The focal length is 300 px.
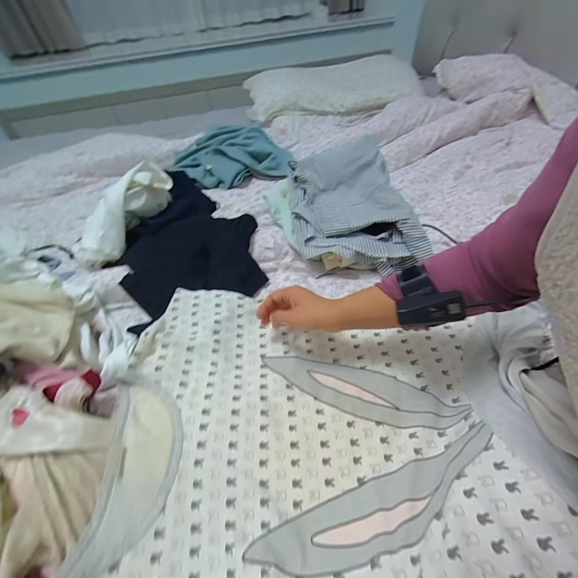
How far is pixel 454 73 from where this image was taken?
1.099 m

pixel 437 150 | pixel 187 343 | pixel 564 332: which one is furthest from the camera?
pixel 437 150

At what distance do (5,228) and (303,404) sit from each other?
91.3 cm

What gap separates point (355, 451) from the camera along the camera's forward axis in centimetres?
37.8

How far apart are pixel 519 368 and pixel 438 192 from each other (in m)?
0.548

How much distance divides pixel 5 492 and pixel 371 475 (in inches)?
15.96

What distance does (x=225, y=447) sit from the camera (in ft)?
1.220

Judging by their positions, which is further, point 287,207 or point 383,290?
point 287,207

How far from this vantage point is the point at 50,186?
895mm

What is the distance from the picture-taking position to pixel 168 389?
16.75 inches

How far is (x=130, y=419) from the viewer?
15.37 inches

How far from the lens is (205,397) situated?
1.362 feet

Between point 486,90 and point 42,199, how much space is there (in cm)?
146.5

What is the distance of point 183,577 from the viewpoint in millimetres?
303

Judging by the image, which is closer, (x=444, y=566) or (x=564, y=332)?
(x=564, y=332)

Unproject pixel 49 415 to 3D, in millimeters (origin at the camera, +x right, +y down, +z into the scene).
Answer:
(-288, 153, 355)

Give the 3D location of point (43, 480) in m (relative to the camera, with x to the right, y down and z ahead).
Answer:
(-0.273, 0.214, 0.329)

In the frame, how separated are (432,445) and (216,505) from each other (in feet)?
0.888

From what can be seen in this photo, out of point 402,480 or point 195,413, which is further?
point 195,413

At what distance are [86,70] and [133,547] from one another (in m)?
2.240

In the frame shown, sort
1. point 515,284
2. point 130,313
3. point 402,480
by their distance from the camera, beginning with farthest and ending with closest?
point 130,313 → point 402,480 → point 515,284

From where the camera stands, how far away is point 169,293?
569mm

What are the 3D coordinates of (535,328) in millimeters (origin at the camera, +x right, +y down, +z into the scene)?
(380, 60, 455)
